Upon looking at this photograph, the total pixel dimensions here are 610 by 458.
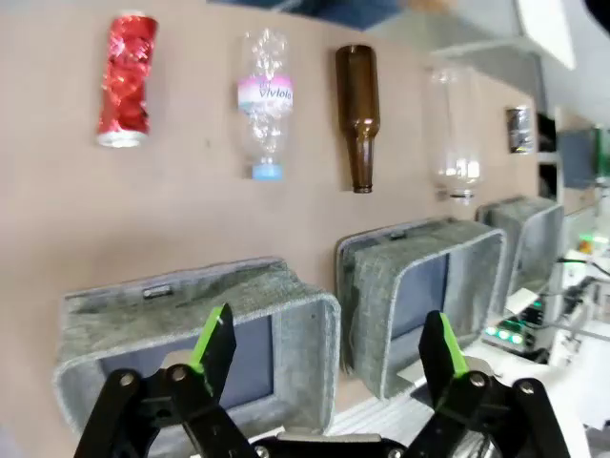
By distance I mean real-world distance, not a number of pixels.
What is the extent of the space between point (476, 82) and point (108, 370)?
801 millimetres

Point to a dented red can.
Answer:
(127,78)

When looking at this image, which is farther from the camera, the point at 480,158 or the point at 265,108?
the point at 480,158

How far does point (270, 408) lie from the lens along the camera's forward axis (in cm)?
43.5

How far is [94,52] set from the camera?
28.4 cm

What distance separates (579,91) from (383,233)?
331.4 centimetres

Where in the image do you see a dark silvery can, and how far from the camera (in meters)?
[519,129], 0.659 meters

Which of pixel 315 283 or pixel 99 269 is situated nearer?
pixel 99 269

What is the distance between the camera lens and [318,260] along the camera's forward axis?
464 mm

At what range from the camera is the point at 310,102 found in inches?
16.73

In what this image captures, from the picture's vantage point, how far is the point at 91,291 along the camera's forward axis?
0.32m

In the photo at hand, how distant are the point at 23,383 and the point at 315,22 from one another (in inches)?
23.22

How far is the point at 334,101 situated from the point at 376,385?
38.8cm

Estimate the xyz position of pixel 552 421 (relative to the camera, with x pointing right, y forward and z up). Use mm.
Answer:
(71, 71, -54)

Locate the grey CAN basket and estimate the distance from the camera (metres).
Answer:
(534, 239), 0.764 metres

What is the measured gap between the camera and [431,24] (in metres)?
1.74

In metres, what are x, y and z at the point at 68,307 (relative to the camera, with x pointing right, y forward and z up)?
(-0.250, 0.299, -0.078)

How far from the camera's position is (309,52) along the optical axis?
414mm

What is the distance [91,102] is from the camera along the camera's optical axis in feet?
0.96
